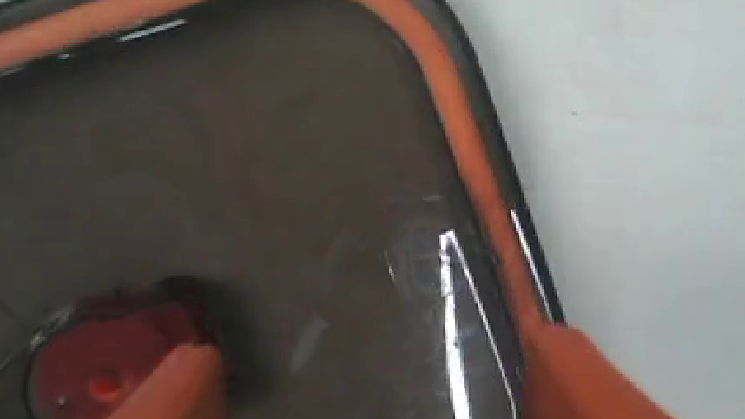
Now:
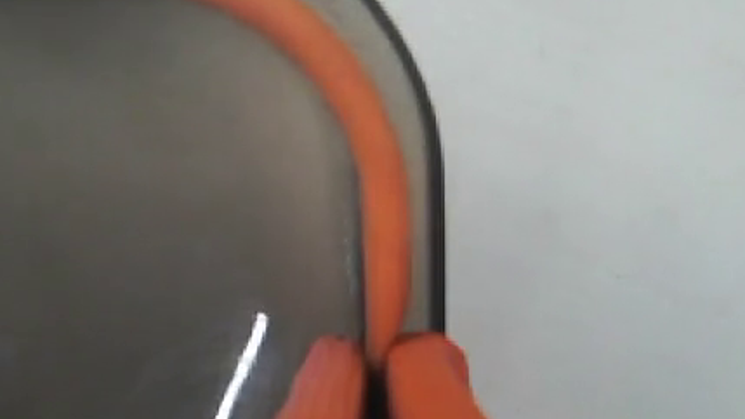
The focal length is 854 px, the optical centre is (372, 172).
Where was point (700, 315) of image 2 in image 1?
[700, 133]
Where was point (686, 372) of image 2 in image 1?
[696, 203]
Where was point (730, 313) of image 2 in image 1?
[738, 121]
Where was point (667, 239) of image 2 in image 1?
[639, 55]
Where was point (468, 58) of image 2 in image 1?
out of view
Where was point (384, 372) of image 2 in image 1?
on the gripper
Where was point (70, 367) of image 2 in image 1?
out of view
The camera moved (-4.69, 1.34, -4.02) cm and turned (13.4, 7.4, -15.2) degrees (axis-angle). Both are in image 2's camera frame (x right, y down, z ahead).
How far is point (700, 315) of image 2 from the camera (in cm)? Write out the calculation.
In image 1: (700, 133)
Lens distortion: small
Without the rotation = (700, 133) rotated by (-13.4, -7.4, 15.2) degrees = (559, 403)
Parallax in x = 559 − 700 = -141 px
Pixels from centre = 559 − 372 = 187 px
Depth = (focal length × move right − pixels from centre × move ahead) ÷ parallax = (854 × (-4.69) − 187 × (-4.02)) ÷ (-141) = (-4005.26 − (-751.74)) ÷ (-141) = -3253.52 ÷ (-141) = 23.1 cm
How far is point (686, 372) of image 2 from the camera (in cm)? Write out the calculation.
In image 1: (696, 203)
Lens distortion: small
Without the rotation = (696, 203) rotated by (-13.4, -7.4, 15.2) degrees = (542, 473)
Parallax in x = 542 − 686 = -144 px
Pixels from centre = 542 − 372 = 170 px
Depth = (focal length × move right − pixels from centre × move ahead) ÷ parallax = (854 × (-4.69) − 170 × (-4.02)) ÷ (-144) = (-4005.26 − (-683.4)) ÷ (-144) = -3321.86 ÷ (-144) = 23.1 cm
